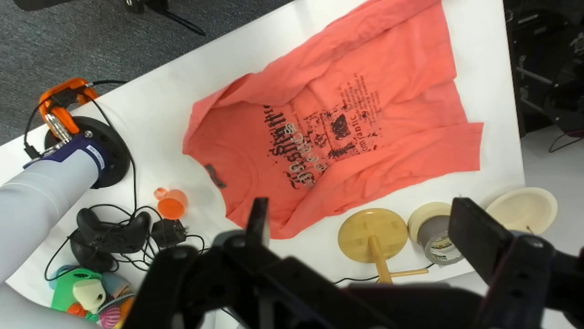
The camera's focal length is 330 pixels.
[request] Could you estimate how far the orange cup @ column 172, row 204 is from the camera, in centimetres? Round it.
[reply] 72
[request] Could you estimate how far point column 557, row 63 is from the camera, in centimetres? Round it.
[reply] 97
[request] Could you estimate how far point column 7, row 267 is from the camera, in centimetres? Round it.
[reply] 41
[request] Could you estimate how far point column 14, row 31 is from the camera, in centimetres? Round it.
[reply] 129
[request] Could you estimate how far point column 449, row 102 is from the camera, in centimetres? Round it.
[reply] 64
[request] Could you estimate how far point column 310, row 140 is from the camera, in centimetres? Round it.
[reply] 68
